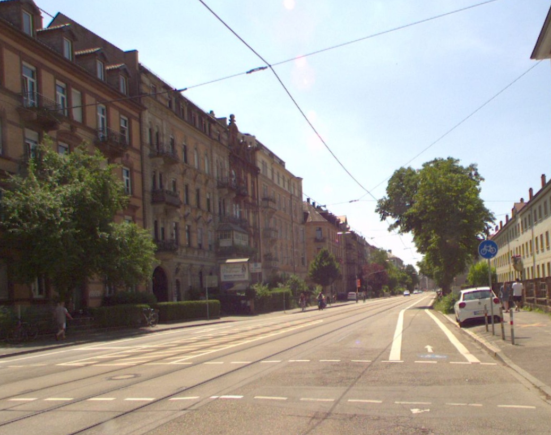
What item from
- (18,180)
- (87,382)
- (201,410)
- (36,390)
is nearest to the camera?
(201,410)

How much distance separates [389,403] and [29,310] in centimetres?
2196

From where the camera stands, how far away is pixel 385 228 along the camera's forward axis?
60014 mm

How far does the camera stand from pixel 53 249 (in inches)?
950

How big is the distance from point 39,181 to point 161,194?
13.6 meters

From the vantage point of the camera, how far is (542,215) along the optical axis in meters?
50.2

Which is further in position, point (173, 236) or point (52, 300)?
point (173, 236)

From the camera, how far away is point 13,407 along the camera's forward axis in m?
8.49

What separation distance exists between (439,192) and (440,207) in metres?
1.11

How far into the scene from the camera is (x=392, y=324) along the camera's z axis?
21234 mm

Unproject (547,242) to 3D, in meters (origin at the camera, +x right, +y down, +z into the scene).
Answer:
(26.83, 2.36, 47.69)

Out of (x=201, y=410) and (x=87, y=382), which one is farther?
(x=87, y=382)

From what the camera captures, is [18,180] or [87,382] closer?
[87,382]

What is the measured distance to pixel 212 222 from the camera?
51.5 meters

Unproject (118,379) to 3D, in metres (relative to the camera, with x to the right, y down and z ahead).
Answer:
(-3.21, 3.36, 10.94)

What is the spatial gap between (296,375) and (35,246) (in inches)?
794

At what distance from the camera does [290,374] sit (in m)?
9.61

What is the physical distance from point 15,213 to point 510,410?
934 inches

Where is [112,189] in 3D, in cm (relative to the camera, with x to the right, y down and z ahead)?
(-777, -117, 2707)

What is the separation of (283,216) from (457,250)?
41556 millimetres

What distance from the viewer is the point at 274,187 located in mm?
71845

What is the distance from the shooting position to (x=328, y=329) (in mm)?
20788

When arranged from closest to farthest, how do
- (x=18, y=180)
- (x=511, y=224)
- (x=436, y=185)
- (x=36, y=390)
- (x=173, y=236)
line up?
(x=36, y=390) → (x=18, y=180) → (x=436, y=185) → (x=173, y=236) → (x=511, y=224)
